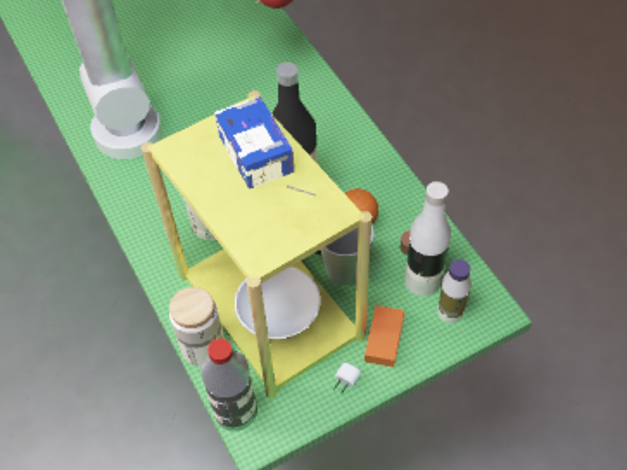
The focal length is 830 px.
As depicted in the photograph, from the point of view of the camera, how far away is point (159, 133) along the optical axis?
1.511 meters

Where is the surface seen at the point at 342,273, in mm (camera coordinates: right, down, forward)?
(46, 61, 1296)

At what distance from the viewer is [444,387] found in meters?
2.058

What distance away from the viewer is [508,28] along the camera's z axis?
2.831 m

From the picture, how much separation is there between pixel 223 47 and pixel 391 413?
3.128ft

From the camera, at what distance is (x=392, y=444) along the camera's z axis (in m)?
1.975

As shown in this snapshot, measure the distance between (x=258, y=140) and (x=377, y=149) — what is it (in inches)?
19.39

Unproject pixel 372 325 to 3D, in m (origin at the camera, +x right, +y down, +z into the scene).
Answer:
(0.089, 0.138, 1.261)

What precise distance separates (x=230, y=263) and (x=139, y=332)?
912mm

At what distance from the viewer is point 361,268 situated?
1109 millimetres

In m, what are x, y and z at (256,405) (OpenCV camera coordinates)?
(-0.082, 0.247, 1.205)

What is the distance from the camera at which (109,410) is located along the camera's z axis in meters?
2.053

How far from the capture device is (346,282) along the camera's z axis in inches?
52.10

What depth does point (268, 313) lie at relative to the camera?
4.221 ft

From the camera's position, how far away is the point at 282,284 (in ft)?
4.295
